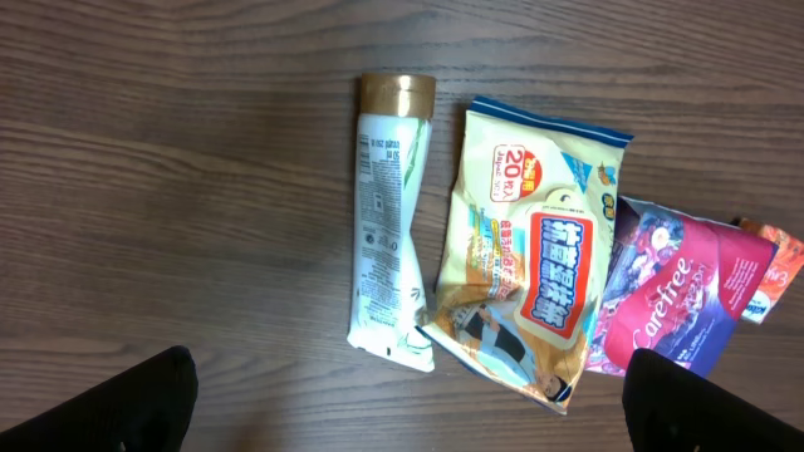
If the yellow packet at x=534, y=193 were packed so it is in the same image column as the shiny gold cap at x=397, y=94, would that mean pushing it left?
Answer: Yes
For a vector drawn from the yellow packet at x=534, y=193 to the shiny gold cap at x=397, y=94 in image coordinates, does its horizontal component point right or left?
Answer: Left
